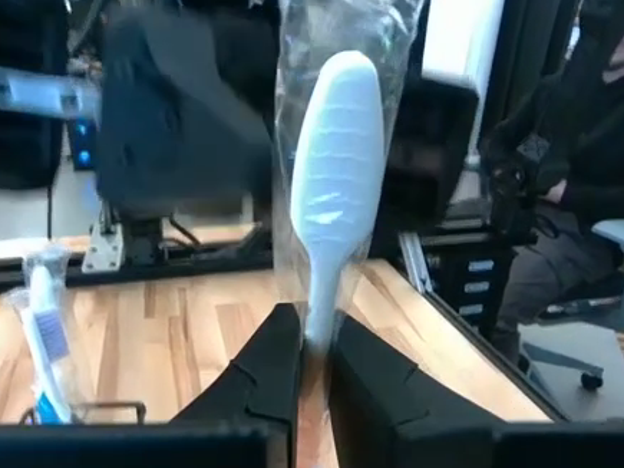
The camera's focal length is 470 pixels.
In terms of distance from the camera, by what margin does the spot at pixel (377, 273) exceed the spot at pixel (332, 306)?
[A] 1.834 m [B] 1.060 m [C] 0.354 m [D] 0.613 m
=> D
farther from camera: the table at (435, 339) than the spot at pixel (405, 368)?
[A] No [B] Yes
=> B
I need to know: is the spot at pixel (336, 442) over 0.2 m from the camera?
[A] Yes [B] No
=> B
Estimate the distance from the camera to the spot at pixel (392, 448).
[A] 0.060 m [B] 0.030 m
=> A
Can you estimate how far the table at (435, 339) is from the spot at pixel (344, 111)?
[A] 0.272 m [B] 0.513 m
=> B
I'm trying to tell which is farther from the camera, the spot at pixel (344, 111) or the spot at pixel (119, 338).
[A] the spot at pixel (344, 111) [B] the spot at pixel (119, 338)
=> B
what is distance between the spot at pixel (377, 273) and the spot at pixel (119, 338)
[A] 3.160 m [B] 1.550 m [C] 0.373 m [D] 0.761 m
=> C
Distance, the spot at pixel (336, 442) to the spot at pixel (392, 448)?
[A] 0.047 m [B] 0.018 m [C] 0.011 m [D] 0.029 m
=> D
